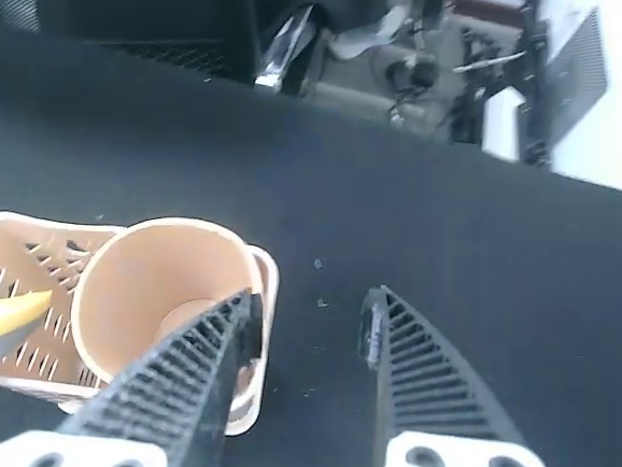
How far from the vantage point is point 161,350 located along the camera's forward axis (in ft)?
0.336

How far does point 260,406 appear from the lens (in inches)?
13.68

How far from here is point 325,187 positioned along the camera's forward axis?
0.427 meters

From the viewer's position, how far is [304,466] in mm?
334

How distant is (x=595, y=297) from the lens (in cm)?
40.7

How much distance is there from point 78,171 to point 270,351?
0.733 ft

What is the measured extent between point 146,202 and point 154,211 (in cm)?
1.1

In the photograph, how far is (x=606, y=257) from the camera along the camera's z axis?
0.424 m

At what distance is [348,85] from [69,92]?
3.076 feet

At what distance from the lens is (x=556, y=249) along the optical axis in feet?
1.388

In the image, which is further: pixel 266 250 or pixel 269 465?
pixel 266 250

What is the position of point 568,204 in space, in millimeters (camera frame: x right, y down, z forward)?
(234, -26, 443)

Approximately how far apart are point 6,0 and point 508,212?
1.888ft

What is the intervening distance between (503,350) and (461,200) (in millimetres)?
132

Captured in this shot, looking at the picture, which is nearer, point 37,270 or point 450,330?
point 37,270

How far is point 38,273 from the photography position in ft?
0.923

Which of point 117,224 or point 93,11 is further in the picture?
point 93,11

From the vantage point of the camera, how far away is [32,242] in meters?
0.267

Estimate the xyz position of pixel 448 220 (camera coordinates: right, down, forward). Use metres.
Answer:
(0.120, -0.012, 0.425)

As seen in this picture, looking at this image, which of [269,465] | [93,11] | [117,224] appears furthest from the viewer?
[93,11]

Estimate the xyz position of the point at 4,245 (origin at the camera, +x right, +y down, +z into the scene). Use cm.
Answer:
(-16.4, 0.7, 26.2)

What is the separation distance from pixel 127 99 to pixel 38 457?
42.4 cm

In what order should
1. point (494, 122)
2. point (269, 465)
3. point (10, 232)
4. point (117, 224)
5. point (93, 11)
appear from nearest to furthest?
point (10, 232)
point (269, 465)
point (117, 224)
point (93, 11)
point (494, 122)
